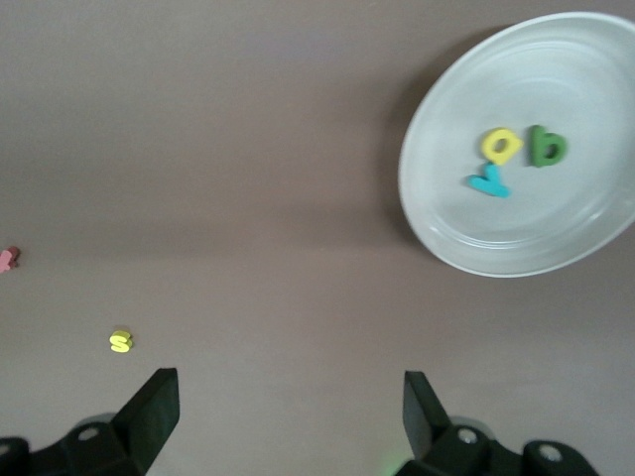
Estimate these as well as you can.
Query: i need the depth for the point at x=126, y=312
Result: About 398mm.
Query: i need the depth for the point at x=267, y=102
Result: About 292mm.
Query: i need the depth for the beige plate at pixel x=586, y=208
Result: About 316mm.
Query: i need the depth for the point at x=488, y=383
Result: About 427mm.
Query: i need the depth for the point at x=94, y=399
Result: About 466mm.
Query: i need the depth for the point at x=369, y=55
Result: About 273mm.
